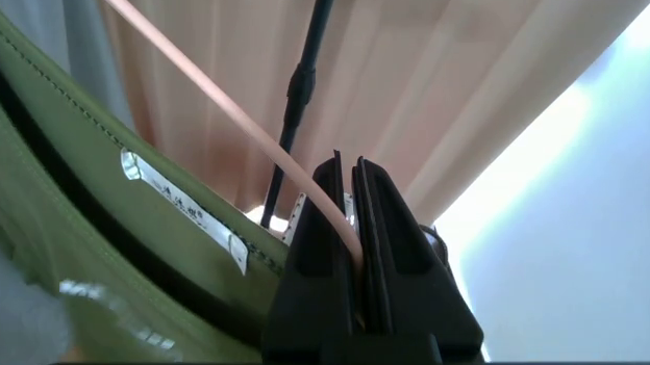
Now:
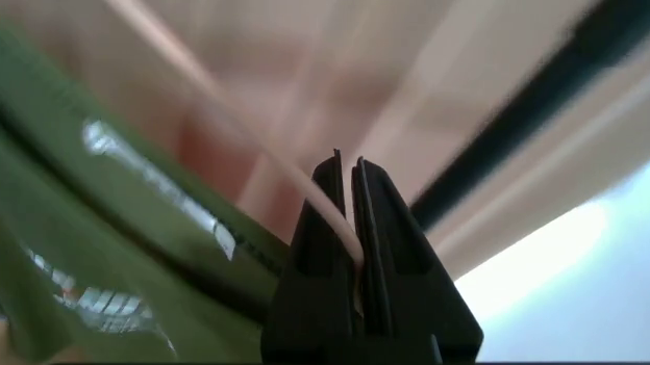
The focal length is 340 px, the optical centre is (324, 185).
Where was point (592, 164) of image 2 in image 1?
[560, 43]
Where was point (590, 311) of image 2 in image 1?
[575, 190]
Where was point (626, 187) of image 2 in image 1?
[601, 66]
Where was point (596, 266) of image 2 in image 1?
[579, 147]
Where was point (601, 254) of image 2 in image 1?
[583, 135]
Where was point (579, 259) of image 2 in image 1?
[565, 144]
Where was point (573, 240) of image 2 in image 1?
[559, 128]
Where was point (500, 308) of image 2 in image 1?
[500, 208]
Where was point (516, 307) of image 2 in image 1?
[513, 204]
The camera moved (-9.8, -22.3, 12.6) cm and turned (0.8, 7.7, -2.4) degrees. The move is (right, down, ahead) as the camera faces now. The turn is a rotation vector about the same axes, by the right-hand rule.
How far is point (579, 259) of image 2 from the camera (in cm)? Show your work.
Match in image 1: (565, 144)
Lens distortion: small
Without the rotation = (565, 144) rotated by (-0.8, -7.7, 2.4) degrees = (503, 160)
Parallax in y = 160 - 259 = -99 px
Pixels from centre = 160 - 185 = -25 px
Depth = (focal length * move down - pixels from centre * move ahead) / parallax = (340 * (-22.3) - (-25) * 12.6) / (-99) = (-7582 - (-315)) / (-99) = -7267 / (-99) = 73.4 cm
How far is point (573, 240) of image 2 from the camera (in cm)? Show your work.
Match in image 1: (559, 128)
Lens distortion: small
Without the rotation = (559, 128) rotated by (-0.8, -7.7, 2.4) degrees = (498, 145)
Parallax in y = 145 - 240 = -95 px
Pixels from centre = 145 - 185 = -40 px
Depth = (focal length * move down - pixels from centre * move ahead) / parallax = (340 * (-22.3) - (-40) * 12.6) / (-95) = (-7582 - (-504)) / (-95) = -7078 / (-95) = 74.5 cm
